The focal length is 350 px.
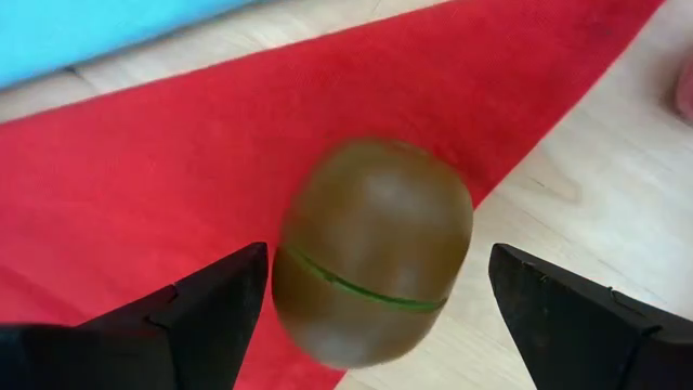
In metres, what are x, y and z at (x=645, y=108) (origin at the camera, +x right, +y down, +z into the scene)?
(0.086, -0.026, 0.101)

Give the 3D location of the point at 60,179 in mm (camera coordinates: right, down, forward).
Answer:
(-110, -8, 132)

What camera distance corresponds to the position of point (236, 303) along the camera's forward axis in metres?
0.082

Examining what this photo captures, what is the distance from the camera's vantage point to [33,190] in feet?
0.442

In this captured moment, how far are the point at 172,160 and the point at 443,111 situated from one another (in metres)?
0.092

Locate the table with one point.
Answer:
(586, 206)

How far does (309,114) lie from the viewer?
0.362ft

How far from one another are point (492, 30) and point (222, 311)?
101 millimetres

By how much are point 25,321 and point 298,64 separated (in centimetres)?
16.5

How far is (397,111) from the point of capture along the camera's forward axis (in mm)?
107

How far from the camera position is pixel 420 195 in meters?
0.084

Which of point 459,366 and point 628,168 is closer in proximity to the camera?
point 628,168

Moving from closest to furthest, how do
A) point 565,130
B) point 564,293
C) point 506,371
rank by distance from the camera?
point 564,293, point 565,130, point 506,371

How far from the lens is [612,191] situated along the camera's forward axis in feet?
0.353

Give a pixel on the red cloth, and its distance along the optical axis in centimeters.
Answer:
[162, 185], 12.5 centimeters

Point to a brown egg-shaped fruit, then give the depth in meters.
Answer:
(373,251), 0.082 meters

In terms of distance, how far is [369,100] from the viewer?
10.7 centimetres

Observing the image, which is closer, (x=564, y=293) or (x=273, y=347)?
(x=564, y=293)

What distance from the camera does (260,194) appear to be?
120 mm

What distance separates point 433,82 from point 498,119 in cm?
2.3
